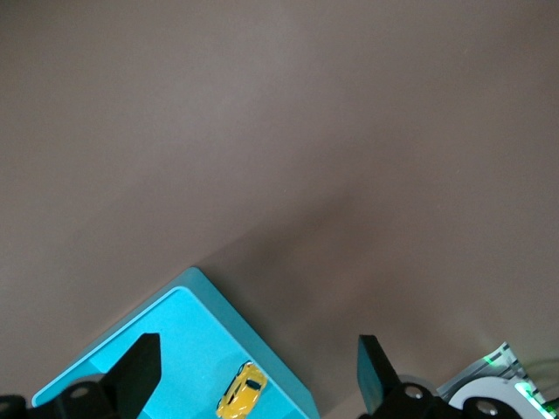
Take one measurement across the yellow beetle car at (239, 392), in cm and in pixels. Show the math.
Real size ≈ 4.8 cm
Edges: (229, 386), (256, 402)
Apparent size = √((256 − 229)² + (402 − 386)²) = 31 px
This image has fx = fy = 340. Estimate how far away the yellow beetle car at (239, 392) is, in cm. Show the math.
Depth = focal length × real size ÷ apparent size = 340 × 4.8 ÷ 31 = 52.6 cm
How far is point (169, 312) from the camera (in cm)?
50.4
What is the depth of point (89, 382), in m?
0.109
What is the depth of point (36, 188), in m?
0.454
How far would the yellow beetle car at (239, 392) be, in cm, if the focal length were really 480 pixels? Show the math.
Depth = focal length × real size ÷ apparent size = 480 × 4.8 ÷ 31 = 74.3 cm
